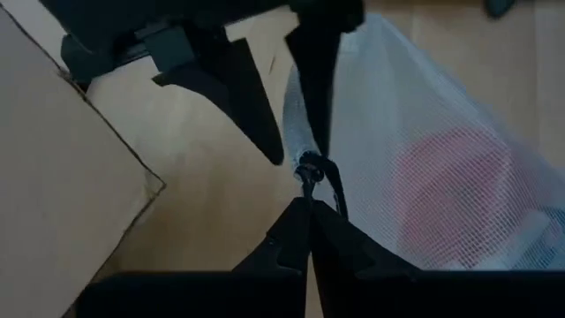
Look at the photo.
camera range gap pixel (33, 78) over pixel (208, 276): 0.160 m
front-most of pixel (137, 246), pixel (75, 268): pixel (75, 268)
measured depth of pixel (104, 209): 0.153 m
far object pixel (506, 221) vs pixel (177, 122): pixel (177, 122)
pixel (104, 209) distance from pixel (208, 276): 0.147 m
